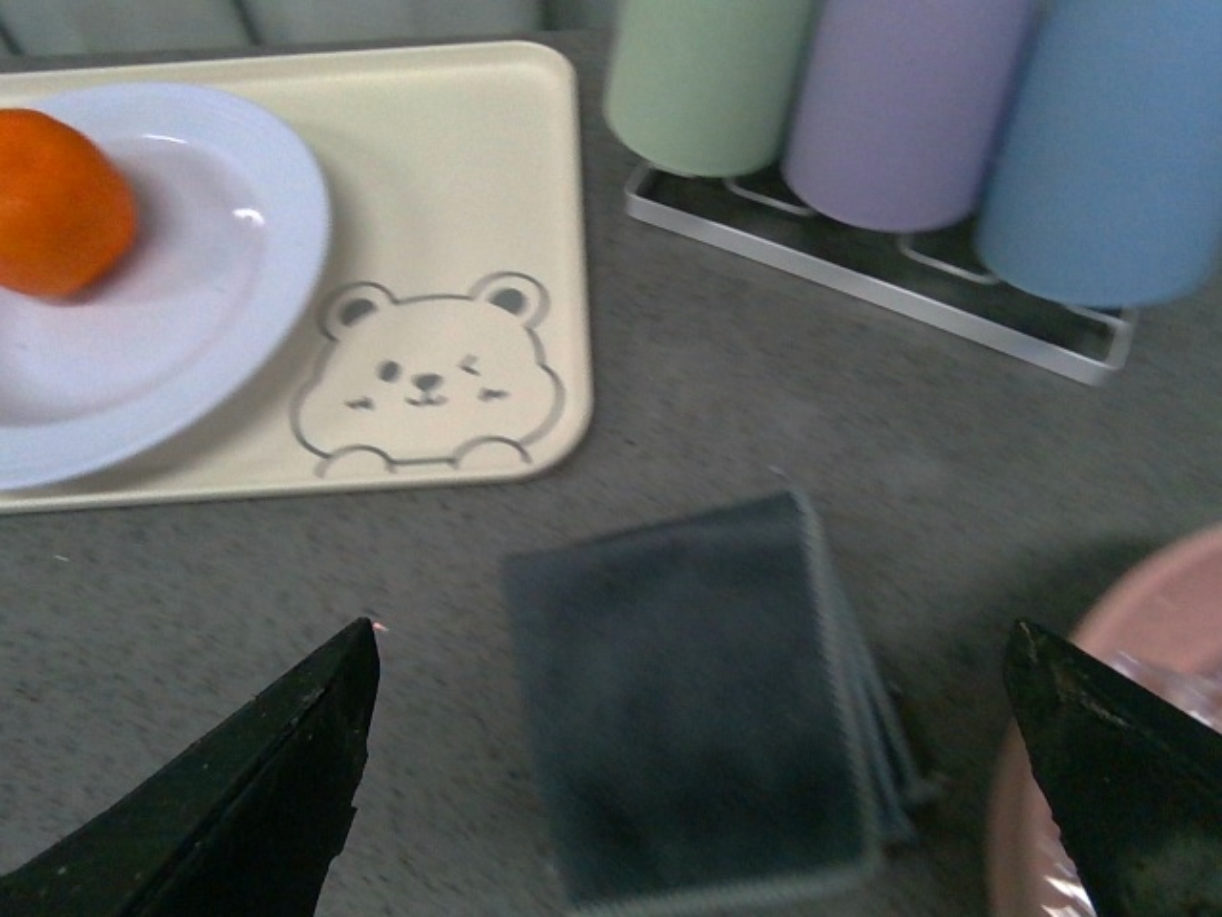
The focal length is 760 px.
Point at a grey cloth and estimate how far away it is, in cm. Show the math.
Pixel: (718, 744)
Opposite edges: (535, 755), (876, 677)
Apparent size = sqrt((876 - 535)**2 + (755 - 677)**2) = 350 px
Actual size ~ 11.7 cm
Depth = focal length * actual size / apparent size = 760 * 11.7 / 350 = 25.4 cm
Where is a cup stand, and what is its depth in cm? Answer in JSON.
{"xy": [927, 276], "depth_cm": 33.8}
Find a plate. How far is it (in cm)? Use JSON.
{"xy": [107, 371], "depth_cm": 33.7}
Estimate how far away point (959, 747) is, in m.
0.253
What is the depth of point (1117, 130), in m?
0.224
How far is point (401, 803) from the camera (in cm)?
25.3
